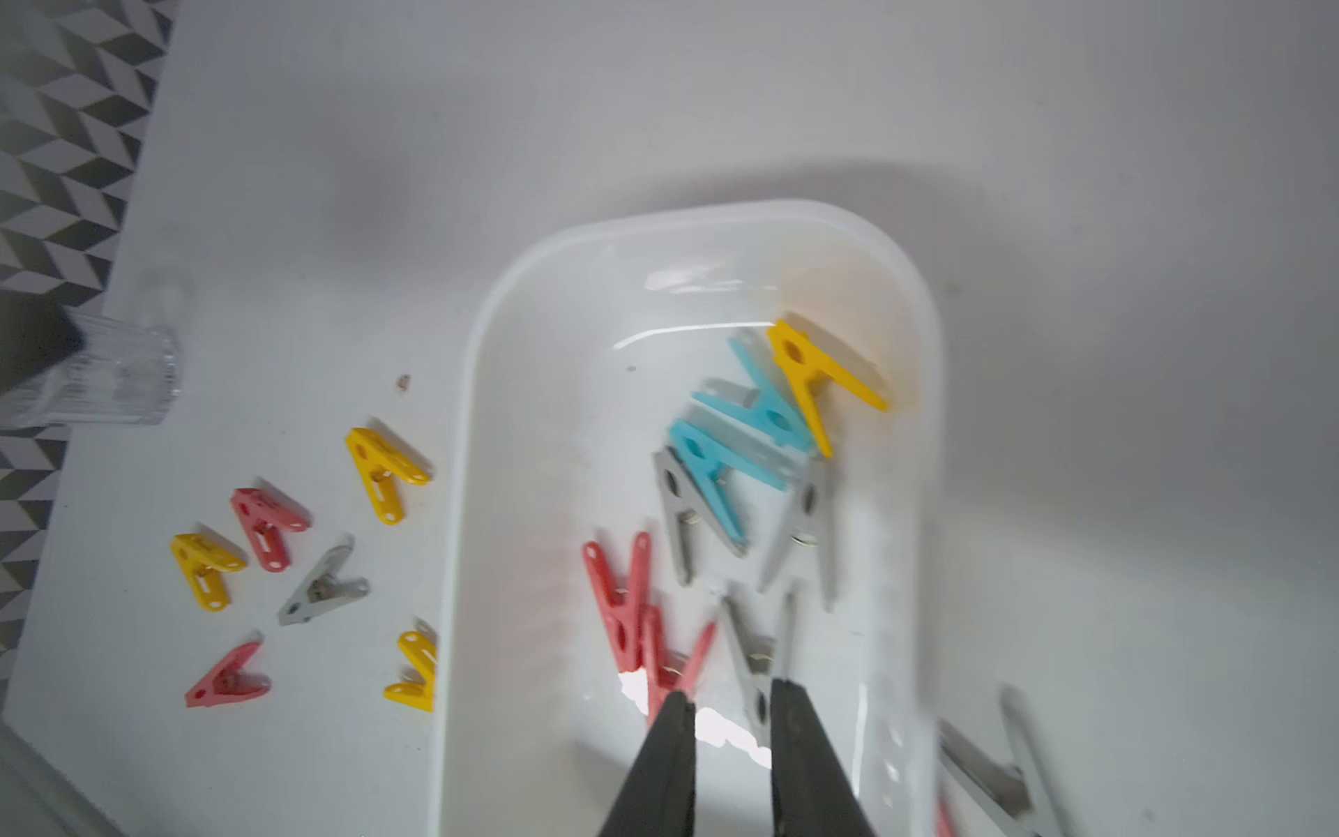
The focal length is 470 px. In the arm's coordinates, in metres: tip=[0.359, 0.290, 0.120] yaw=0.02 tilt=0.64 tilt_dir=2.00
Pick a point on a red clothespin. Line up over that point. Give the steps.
Red clothespin: at (262, 515)
Going straight down, the gripper lands at: (763, 593)
Offset right in the image ≈ -0.284 m
Offset up in the image ≈ 0.022 m
Image right, in the arm's axes = (cos(yaw), sin(yaw)) = (cos(0.02), sin(0.02)) = (1.000, 0.020)
Image up, in the arm's axes = (-sin(yaw), cos(yaw)) = (-0.020, 1.000)
Move = offset right × image right + offset up × image up = -0.284 × (1.000, 0.020) + 0.022 × (-0.020, 1.000) = (-0.284, 0.016) m
Target = tip + move = (0.359, 0.290) + (-0.284, 0.016) = (0.075, 0.306) m
Length of the move = √((-0.284)² + 0.016²) = 0.284 m
Lined up to begin with (within 0.02 m)? 0.284 ≥ 0.02, so no
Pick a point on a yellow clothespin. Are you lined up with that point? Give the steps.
Yellow clothespin: at (802, 358)
Going straight down, the gripper lands at: (763, 593)
Offset right in the image ≈ 0.017 m
Offset up in the image ≈ 0.087 m
Image right, in the arm's axes = (cos(yaw), sin(yaw)) = (cos(0.02), sin(0.02)) = (1.000, 0.020)
Image up, in the arm's axes = (-sin(yaw), cos(yaw)) = (-0.020, 1.000)
Move = offset right × image right + offset up × image up = 0.017 × (1.000, 0.020) + 0.087 × (-0.020, 1.000) = (0.015, 0.087) m
Target = tip + move = (0.359, 0.290) + (0.015, 0.087) = (0.374, 0.377) m
Length of the move = √(0.015² + 0.087²) = 0.088 m
Lined up (within 0.02 m)? 0.088 ≥ 0.02, so no
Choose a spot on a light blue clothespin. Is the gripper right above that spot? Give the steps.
Light blue clothespin: at (769, 416)
Going straight down, the gripper lands at: (763, 593)
Offset right in the image ≈ 0.004 m
Offset up in the image ≈ 0.066 m
Image right, in the arm's axes = (cos(yaw), sin(yaw)) = (cos(0.02), sin(0.02)) = (1.000, 0.020)
Image up, in the arm's axes = (-sin(yaw), cos(yaw)) = (-0.020, 1.000)
Move = offset right × image right + offset up × image up = 0.004 × (1.000, 0.020) + 0.066 × (-0.020, 1.000) = (0.003, 0.066) m
Target = tip + move = (0.359, 0.290) + (0.003, 0.066) = (0.362, 0.356) m
Length of the move = √(0.003² + 0.066²) = 0.066 m
Lined up (within 0.02 m)? 0.066 ≥ 0.02, so no
